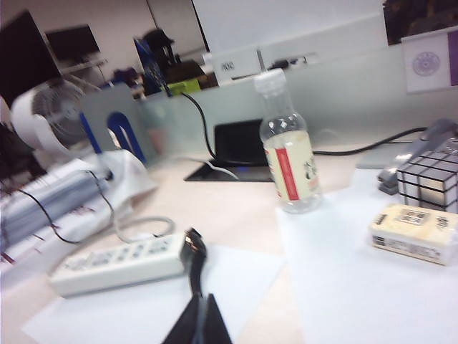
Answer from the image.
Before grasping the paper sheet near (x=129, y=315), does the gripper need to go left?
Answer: yes
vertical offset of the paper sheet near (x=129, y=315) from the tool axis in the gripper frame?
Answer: Move the gripper 10.5 in down.
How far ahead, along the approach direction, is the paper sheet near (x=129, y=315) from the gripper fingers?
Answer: Still 6.9 in.
